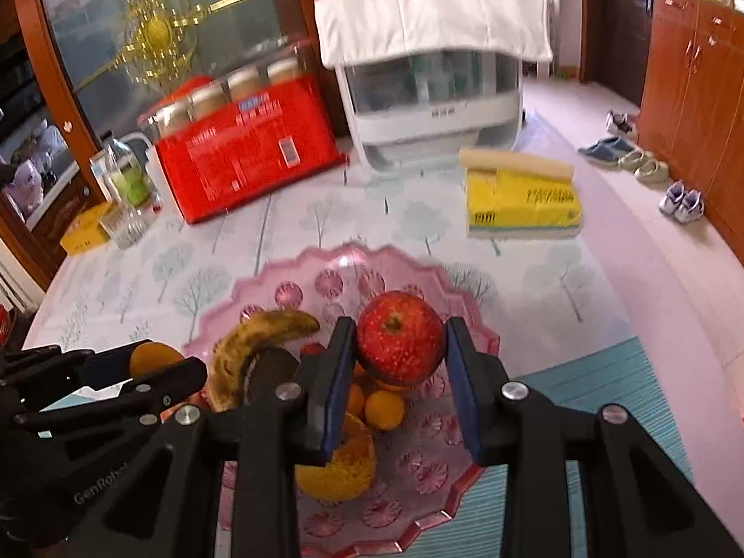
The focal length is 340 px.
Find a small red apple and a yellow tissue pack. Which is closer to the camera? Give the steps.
Small red apple: pixel (399, 330), depth ≈ 10.5 cm
Yellow tissue pack: pixel (508, 204), depth ≈ 36.1 cm
Comparison: 10.5 < 36.1
Closer: small red apple
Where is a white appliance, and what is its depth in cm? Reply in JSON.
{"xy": [427, 48], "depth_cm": 34.4}
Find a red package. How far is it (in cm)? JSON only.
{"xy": [273, 139], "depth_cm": 48.7}
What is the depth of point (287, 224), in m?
0.472
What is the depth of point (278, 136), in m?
0.490
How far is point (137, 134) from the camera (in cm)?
47.5
